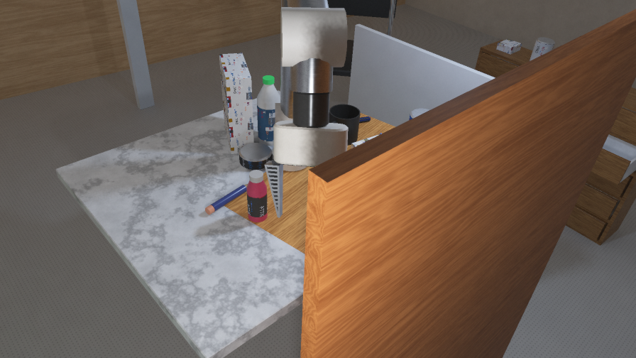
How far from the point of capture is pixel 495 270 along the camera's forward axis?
800mm

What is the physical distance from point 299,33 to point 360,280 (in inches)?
12.95

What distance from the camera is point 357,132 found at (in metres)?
1.36

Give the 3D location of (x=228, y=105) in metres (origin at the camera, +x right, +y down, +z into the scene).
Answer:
(-0.223, -0.184, 1.211)

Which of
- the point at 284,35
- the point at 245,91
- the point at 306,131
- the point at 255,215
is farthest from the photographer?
the point at 245,91

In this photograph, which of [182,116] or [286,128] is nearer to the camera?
[286,128]

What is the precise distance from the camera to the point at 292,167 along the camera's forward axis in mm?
1238

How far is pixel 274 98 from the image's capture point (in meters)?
1.26

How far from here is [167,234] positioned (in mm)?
1045

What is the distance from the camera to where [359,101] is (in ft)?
6.13

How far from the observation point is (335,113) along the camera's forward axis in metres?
1.38

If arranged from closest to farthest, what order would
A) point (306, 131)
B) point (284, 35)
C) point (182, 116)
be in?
1. point (284, 35)
2. point (306, 131)
3. point (182, 116)

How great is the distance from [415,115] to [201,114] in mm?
1845

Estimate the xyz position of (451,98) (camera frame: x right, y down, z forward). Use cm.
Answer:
(42.5, -25.7, 154.7)

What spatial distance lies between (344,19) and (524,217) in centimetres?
41.6

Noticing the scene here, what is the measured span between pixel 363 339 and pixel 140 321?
4.538 ft

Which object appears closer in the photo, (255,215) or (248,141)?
(255,215)

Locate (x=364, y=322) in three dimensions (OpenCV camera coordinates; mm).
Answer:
(49, 152, 512)

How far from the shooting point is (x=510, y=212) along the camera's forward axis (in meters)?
0.69

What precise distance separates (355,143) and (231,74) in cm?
37.3

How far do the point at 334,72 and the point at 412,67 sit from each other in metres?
0.79

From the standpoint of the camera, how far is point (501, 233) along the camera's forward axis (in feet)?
2.34
